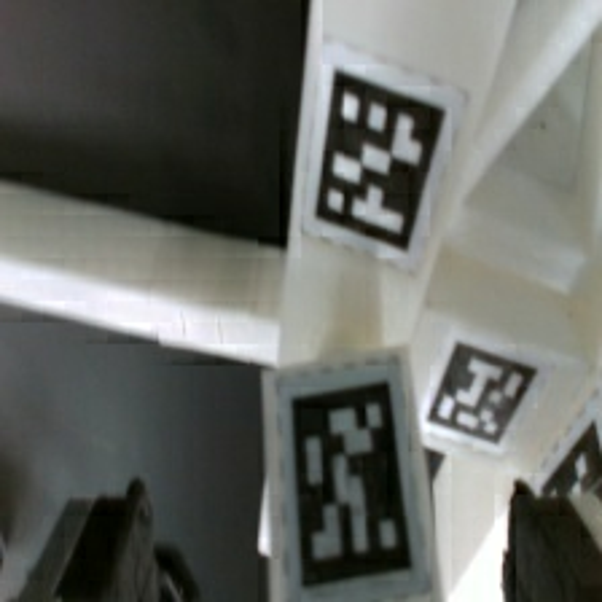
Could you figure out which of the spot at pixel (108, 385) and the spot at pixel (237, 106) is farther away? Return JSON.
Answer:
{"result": "spot at pixel (108, 385)"}
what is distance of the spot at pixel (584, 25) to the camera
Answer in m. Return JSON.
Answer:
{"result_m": 0.071}
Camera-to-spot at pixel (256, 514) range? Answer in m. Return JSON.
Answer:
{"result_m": 0.374}
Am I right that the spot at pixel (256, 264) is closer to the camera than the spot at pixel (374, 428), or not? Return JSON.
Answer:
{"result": false}
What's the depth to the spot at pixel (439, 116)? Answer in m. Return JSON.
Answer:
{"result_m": 0.078}
